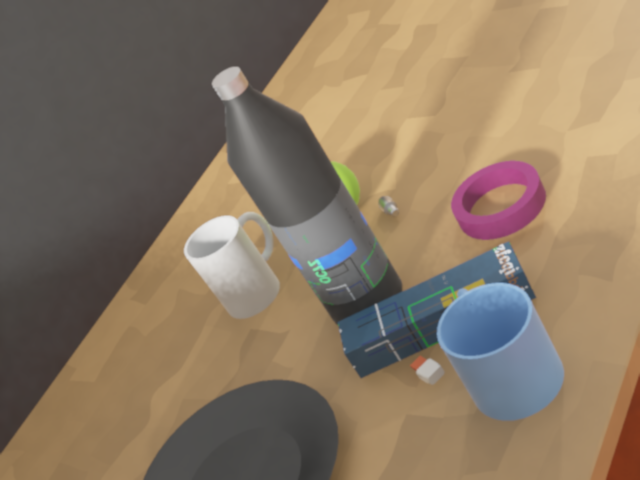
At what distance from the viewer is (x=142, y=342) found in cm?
127.7

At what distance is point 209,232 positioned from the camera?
3.992 feet

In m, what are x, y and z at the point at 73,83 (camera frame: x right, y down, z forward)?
(-0.356, -0.226, 1.480)

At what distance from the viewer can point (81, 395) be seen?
1.25m

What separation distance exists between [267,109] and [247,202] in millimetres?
443

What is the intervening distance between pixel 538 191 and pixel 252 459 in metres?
0.41

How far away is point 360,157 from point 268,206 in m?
0.37

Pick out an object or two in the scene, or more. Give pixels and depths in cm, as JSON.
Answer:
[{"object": "mug", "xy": [234, 264], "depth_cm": 116.8}, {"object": "box", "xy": [421, 311], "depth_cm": 101.6}]

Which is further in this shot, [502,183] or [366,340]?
[502,183]

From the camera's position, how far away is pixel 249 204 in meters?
1.40

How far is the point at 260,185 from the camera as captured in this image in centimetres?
99.0

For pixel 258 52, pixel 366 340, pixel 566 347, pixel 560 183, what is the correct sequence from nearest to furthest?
pixel 566 347, pixel 366 340, pixel 560 183, pixel 258 52

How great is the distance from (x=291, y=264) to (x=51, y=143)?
43.1 centimetres

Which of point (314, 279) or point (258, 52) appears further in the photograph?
point (258, 52)

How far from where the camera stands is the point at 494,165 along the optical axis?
1163mm

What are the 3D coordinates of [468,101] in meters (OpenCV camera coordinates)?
(0.193, -0.180, 1.332)

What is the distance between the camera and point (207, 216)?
1.43m

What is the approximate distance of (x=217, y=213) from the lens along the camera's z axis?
1.42 m
